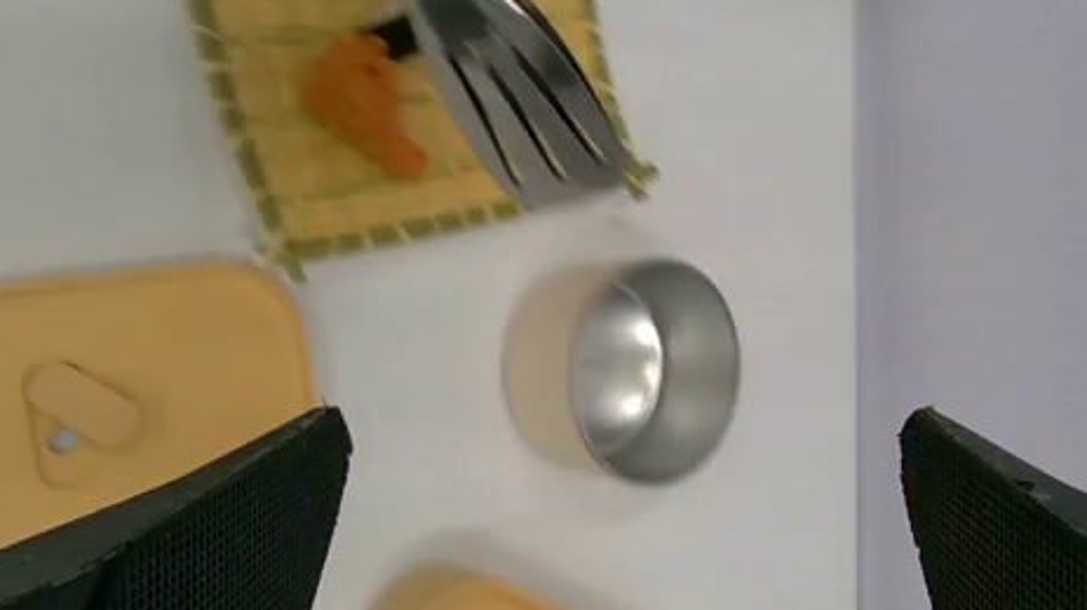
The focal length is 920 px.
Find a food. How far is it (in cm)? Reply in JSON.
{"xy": [350, 95], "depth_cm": 37.5}
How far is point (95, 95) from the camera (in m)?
0.347
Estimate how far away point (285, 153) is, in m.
0.387
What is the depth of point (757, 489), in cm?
60.9
